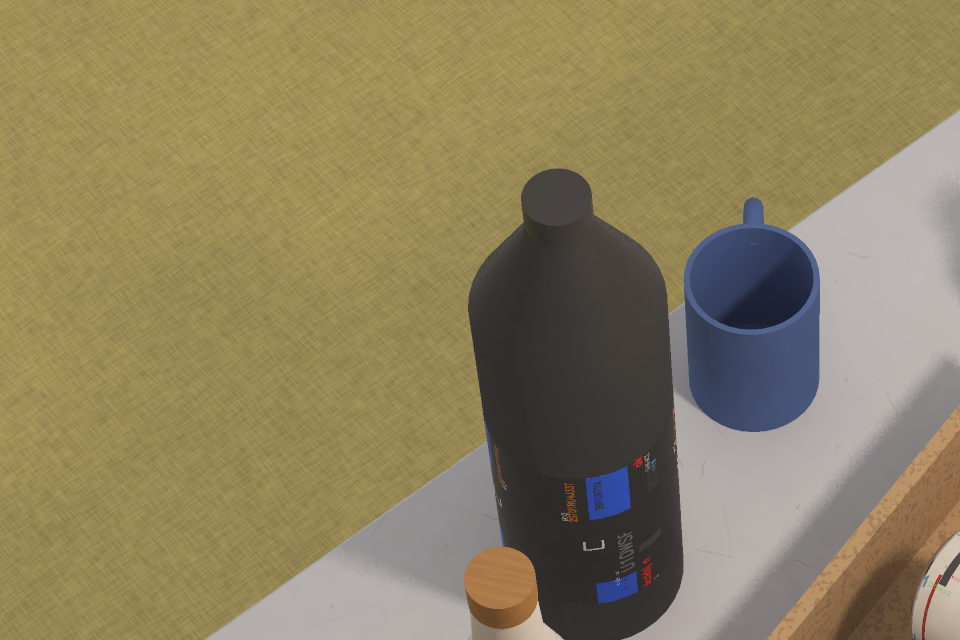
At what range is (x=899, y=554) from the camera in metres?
1.65

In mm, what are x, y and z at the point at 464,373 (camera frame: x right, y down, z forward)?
(-11, 39, 2482)

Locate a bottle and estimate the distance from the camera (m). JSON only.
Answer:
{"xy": [581, 412], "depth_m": 1.493}

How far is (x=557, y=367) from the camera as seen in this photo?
57.90 inches

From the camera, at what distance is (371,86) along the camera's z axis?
2639mm

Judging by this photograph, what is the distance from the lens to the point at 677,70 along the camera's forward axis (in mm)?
2623

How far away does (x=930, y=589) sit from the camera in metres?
1.55

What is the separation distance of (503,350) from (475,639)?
0.13 meters

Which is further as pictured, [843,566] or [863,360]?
[863,360]

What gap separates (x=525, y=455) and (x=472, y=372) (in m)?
0.95

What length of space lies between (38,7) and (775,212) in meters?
0.62

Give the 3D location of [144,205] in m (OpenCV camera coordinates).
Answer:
(-0.255, -0.087, 2.592)

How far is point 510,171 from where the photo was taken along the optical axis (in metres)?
2.58

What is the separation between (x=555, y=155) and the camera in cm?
258.7

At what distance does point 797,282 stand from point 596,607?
0.20m

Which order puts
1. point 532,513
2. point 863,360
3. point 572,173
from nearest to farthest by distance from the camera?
point 572,173
point 532,513
point 863,360

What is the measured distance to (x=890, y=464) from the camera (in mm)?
1710
